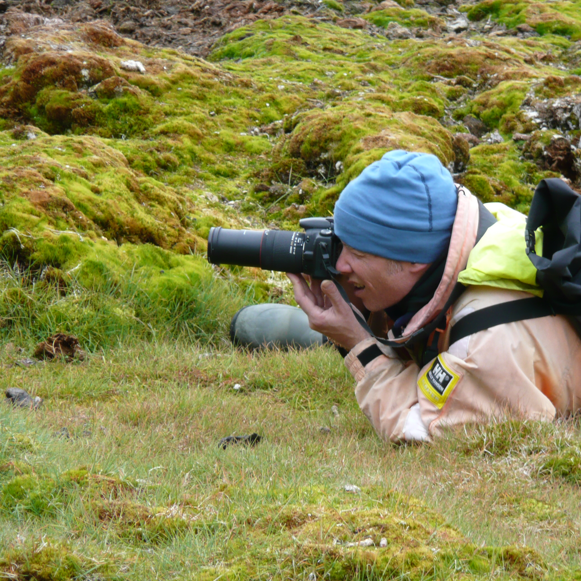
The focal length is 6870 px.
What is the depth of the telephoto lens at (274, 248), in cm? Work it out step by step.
Edges: (207, 248), (341, 248)
True size ≈ 24.4 cm
Apparent size = 341 − 207 = 134 px
Depth = focal length × true size / apparent size = 6870 × 24.4 / 134 = 1251.0 cm
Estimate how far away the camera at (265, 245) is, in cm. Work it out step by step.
Edges: (207, 248), (340, 248)
True size ≈ 24.4 cm
Apparent size = 340 − 207 = 133 px
Depth = focal length × true size / apparent size = 6870 × 24.4 / 133 = 1260.4 cm
